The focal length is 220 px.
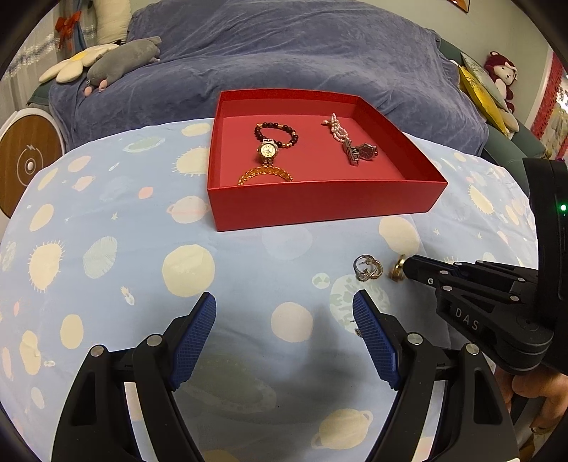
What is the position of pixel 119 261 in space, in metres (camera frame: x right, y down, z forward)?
(-0.149, 0.021, 0.157)

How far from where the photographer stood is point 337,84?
636mm

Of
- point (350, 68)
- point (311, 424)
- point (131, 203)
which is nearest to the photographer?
point (311, 424)

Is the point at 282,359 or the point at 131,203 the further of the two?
the point at 131,203

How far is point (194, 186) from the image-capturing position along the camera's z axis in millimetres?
214

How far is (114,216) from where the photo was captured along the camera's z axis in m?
0.183

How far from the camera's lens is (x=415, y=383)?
0.160 feet

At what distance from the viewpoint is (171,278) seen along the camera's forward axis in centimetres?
15.5

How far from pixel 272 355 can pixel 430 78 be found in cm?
145.2

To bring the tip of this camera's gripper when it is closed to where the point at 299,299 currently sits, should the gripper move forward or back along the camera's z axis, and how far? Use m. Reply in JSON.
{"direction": "forward", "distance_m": 0.026}

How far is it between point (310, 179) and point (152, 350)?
0.714ft

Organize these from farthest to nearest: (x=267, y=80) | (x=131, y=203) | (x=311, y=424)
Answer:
(x=267, y=80) > (x=131, y=203) > (x=311, y=424)

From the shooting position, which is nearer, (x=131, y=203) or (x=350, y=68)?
(x=131, y=203)

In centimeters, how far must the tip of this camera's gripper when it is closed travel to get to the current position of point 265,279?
3.7

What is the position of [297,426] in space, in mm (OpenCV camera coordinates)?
(8, 120, 102)

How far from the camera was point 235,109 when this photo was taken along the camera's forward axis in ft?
1.000

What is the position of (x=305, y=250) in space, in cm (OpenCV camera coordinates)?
(1.7, 0.9, 18.2)

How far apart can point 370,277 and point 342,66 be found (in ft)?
3.038

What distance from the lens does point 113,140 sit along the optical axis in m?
0.277

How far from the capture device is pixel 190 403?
0.104 metres

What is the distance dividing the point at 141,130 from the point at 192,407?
40.3 cm

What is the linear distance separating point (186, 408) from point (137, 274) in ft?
0.370

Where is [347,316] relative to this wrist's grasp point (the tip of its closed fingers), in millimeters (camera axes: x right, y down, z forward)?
(46, 23, 21)

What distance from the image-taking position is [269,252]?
6.99 inches

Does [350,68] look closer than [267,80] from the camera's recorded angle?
No

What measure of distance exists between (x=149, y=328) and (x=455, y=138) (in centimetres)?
124.3

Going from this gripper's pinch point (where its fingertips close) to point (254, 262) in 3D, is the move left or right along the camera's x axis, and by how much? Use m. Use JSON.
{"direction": "left", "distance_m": 0.024}
